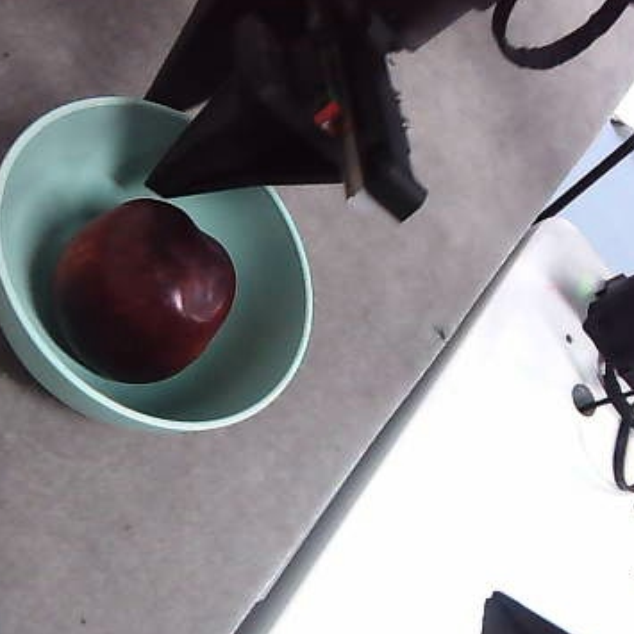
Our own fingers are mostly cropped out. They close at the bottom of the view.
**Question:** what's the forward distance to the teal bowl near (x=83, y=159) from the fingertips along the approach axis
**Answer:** 20.9 centimetres

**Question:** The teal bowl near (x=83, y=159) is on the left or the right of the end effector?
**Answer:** left

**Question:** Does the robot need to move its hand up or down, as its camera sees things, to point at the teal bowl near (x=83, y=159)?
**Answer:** up

